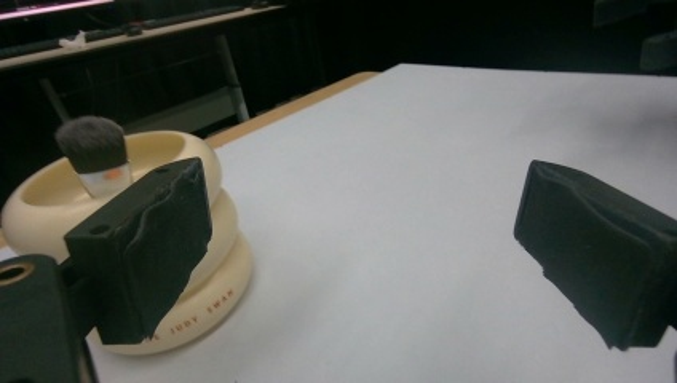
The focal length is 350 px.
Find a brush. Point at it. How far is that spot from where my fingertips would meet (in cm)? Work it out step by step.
Where the fingertips would meet: pixel (369, 197), depth: about 11.2 cm
Brush: pixel (95, 152), depth: about 13.2 cm
Forward = object depth - fingertip depth = 13.2 - 11.2 = 2.0 cm
Right of the fingertips: about -10.3 cm
Down from the fingertips: about -1.7 cm
Total distance = sqrt(forward^2 + right^2 + down^2) = sqrt(2.0^2 + (-10.3)^2 + (-1.7)^2) = 10.6 cm
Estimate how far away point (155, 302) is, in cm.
7.2
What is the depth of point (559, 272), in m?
0.080
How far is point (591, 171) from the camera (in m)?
0.288
